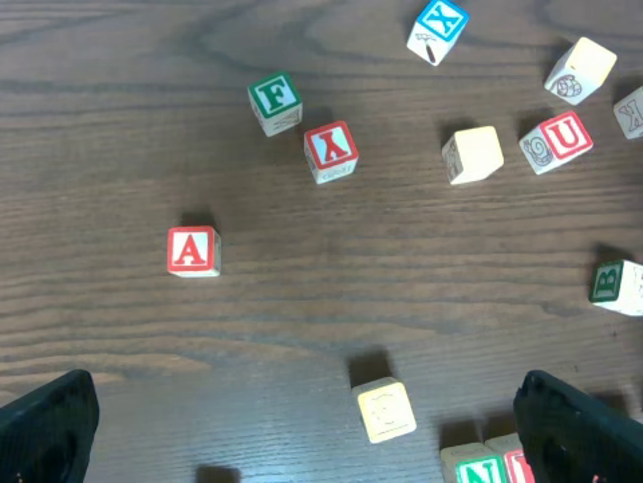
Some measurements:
1. What's the distance from the claw tips to the cube at pixel x=190, y=251 (cm)?
around 21 centimetres
